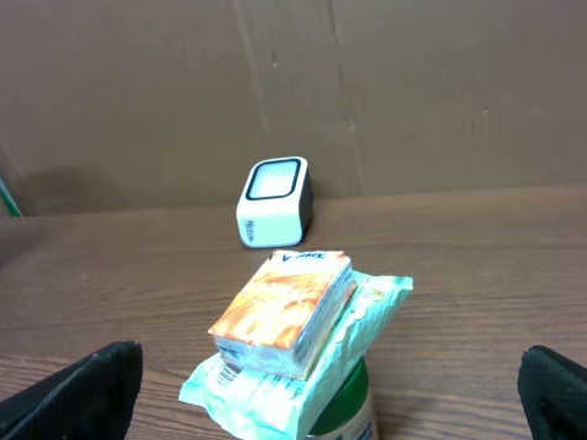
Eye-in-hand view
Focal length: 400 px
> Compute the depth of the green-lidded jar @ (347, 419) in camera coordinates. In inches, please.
About 8.4 inches.
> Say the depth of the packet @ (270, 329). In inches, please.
About 7.5 inches.
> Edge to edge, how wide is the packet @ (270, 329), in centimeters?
About 5.3 centimeters.
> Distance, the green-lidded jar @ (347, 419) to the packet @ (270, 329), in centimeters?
About 7.1 centimeters.
